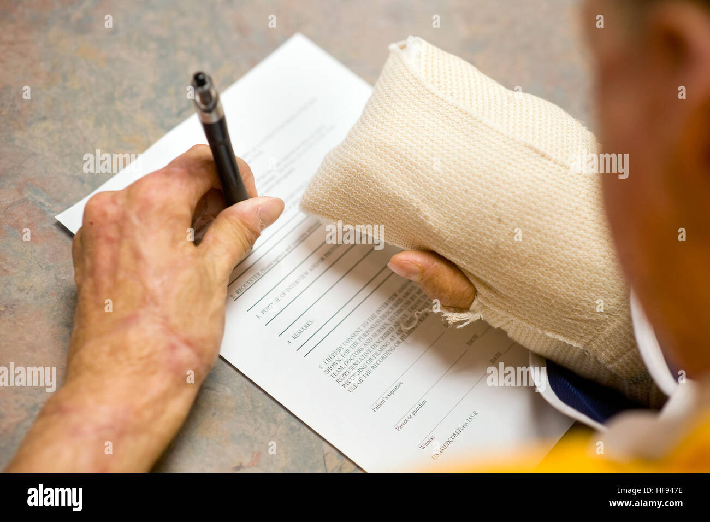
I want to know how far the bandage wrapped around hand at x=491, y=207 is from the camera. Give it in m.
0.363 m.
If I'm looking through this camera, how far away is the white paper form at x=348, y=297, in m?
0.418 m from the camera.
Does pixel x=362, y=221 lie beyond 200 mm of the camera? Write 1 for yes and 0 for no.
1
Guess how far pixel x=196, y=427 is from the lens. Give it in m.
About 0.385 m.
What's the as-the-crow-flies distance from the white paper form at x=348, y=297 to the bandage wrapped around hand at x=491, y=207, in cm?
Straight line: 10.1 cm.
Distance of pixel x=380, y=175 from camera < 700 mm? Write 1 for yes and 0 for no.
1
